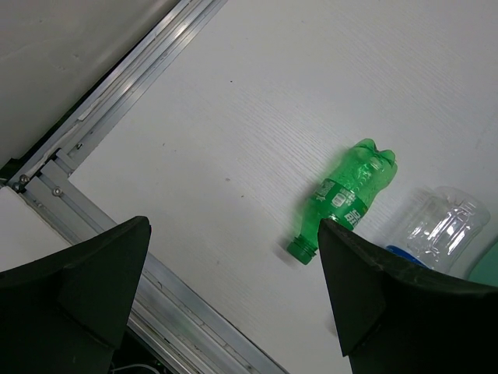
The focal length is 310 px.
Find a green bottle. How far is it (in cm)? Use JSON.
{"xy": [345, 196], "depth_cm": 33.0}
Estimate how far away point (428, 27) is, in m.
0.397
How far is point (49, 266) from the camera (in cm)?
8.4
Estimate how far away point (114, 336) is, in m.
0.112
